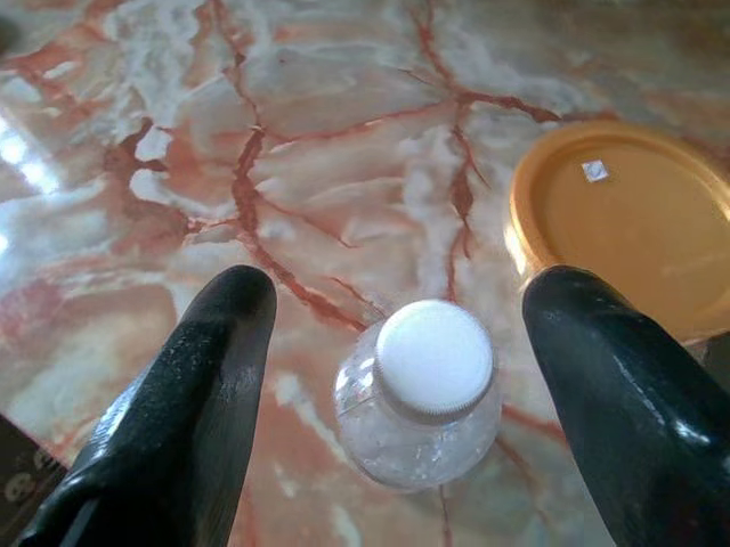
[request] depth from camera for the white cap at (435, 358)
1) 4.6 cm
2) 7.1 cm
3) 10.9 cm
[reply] 3)
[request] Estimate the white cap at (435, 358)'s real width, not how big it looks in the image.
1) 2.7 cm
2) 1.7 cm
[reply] 1)
